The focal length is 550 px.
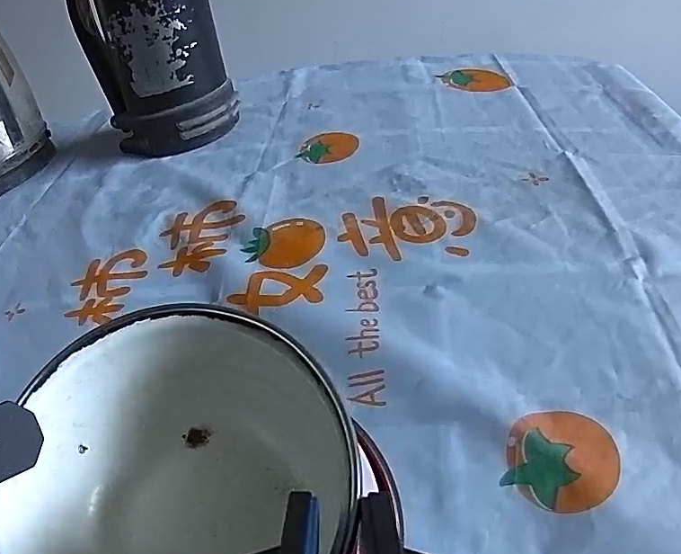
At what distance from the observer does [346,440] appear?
12.7 cm

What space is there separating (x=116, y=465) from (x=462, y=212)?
0.29 meters

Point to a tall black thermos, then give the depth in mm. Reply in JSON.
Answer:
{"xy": [154, 8], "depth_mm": 441}

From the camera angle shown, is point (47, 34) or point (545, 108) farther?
point (47, 34)

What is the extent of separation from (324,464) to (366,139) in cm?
39.3

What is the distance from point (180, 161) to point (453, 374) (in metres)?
0.36

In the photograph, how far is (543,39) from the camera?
159.9 centimetres

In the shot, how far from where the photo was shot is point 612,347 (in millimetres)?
264

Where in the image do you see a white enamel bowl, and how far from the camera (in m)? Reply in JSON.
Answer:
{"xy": [181, 467], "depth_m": 0.155}

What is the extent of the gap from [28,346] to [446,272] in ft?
0.90

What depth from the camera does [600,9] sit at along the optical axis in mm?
1504

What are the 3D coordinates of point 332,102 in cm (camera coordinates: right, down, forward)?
(-0.8, -18.9, 57.5)

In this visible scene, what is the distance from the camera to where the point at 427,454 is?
0.749ft

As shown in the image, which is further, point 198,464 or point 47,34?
point 47,34

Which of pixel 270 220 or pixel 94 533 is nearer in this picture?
pixel 94 533

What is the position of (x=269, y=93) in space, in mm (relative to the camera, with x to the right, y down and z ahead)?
(-83, -222, 633)

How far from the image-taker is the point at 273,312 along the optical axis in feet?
1.03

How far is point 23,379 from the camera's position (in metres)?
0.30

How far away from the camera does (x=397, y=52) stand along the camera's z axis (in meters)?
1.69

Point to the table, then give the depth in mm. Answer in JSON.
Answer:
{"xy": [640, 305], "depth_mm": 286}

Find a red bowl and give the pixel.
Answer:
(385, 494)
